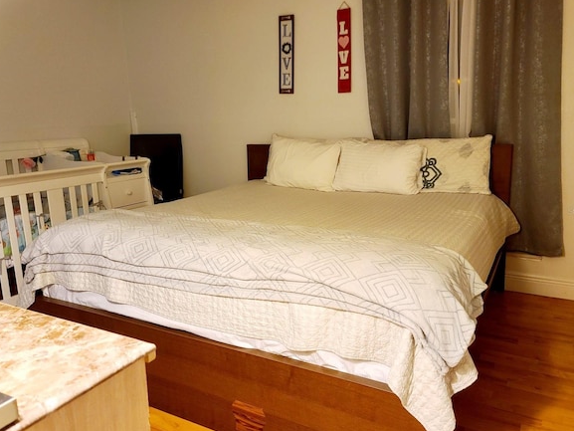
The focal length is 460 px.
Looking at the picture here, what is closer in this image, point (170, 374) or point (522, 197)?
point (170, 374)

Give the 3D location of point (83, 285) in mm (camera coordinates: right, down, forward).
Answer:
(-843, 288, 1886)

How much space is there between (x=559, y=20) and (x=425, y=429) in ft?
7.70

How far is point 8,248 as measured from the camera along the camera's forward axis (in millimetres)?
2351

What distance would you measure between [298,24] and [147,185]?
62.2 inches

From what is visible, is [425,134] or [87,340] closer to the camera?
[87,340]

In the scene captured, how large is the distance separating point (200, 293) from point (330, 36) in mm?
2287

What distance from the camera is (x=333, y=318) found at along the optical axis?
4.55ft

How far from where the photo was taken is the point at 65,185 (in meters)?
2.50

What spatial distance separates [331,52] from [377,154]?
3.10 feet

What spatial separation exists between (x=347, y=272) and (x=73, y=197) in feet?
6.10

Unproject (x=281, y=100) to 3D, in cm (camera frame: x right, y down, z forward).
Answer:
(-5, -88, 347)

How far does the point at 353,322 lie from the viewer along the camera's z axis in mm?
1357

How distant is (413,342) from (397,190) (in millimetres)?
1478

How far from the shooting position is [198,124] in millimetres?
3878

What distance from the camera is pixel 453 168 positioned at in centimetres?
263

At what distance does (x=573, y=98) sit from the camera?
8.44 ft

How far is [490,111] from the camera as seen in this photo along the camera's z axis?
275 centimetres

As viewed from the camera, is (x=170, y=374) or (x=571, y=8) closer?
(x=170, y=374)

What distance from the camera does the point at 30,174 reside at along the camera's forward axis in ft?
7.51

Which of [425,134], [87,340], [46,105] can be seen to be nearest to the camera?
[87,340]

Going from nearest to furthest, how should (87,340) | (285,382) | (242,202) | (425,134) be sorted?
(87,340) → (285,382) → (242,202) → (425,134)

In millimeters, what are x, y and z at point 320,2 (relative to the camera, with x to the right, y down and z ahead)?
(237, -1492, 3175)
